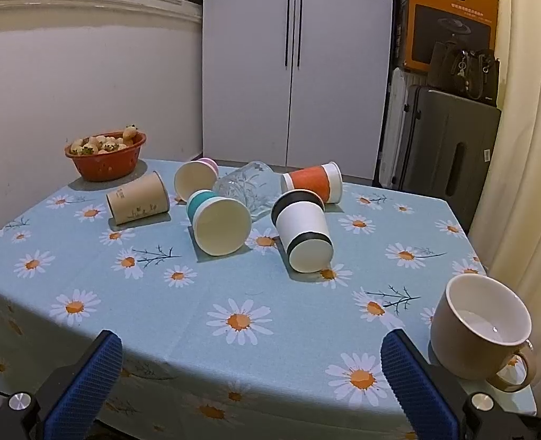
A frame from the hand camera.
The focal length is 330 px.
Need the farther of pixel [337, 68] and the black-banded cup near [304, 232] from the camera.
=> pixel [337, 68]
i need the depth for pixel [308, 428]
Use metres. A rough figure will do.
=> 0.25 metres
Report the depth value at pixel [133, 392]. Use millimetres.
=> 300 millimetres
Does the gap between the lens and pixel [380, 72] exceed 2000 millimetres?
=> no
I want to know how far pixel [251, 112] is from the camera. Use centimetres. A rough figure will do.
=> 174 centimetres
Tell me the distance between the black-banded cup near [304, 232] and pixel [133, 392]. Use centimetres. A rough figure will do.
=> 27 centimetres
